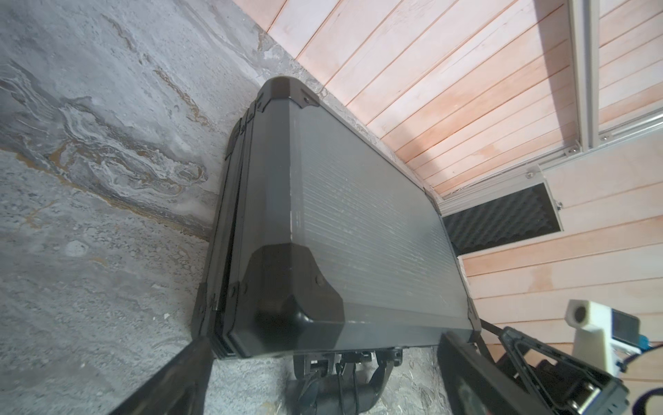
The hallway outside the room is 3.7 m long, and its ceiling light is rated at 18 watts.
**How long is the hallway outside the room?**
3.7 m

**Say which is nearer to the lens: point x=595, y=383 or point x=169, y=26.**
point x=595, y=383

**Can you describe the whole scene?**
A closed dark grey hard case with black corners sits on a grey, marbled surface. Pale wooden planks and a metal frame are behind it, and some dark equipment with a white and black device is at the lower right. Dark, blurry gripper parts show along the bottom edge.

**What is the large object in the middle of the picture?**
A dark grey hard case

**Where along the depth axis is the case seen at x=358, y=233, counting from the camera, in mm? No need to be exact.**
190

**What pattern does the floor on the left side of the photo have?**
It has a swirling grey, marble-like pattern with some brownish veins.

